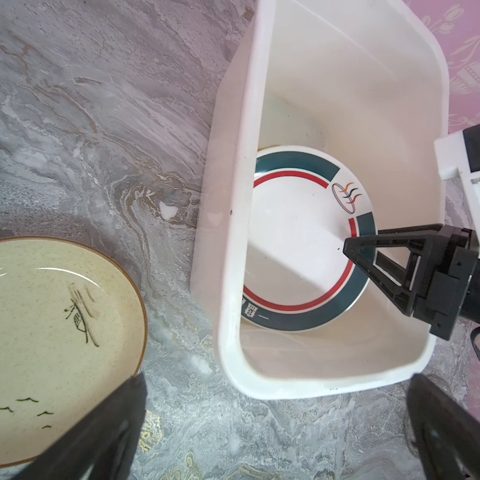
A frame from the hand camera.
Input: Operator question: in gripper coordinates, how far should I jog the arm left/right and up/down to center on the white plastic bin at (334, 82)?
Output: 7.9 cm right, 9.7 cm up
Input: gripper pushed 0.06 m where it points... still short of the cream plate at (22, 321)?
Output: Yep
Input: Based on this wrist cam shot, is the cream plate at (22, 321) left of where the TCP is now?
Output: Yep
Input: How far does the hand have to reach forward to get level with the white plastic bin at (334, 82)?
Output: About 32.9 cm
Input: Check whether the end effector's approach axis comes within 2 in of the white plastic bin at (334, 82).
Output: Nope
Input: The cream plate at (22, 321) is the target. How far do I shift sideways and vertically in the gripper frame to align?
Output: 23.0 cm left, 8.7 cm down
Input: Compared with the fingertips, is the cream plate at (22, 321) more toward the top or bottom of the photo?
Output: Top
